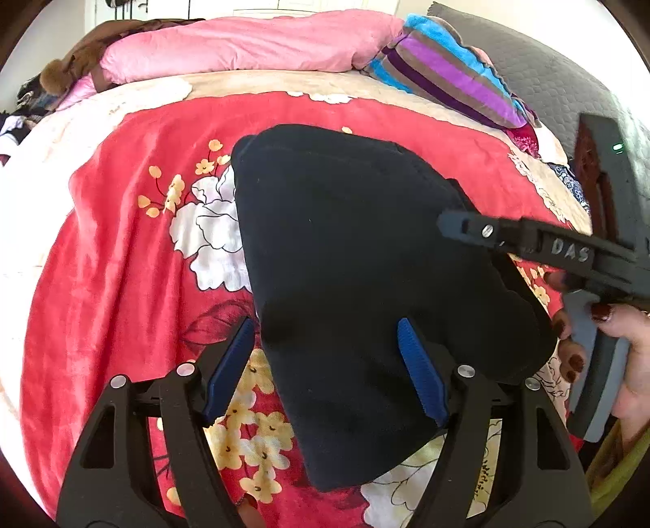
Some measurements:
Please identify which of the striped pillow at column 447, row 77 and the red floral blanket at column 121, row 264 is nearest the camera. The red floral blanket.
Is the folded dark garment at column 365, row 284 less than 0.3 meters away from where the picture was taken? Yes.
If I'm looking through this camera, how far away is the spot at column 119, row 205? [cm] 17 centimeters.
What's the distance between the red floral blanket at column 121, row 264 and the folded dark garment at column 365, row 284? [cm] 18 centimeters.
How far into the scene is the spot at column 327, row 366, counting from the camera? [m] 0.12 meters.
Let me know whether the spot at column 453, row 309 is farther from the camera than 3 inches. Yes.
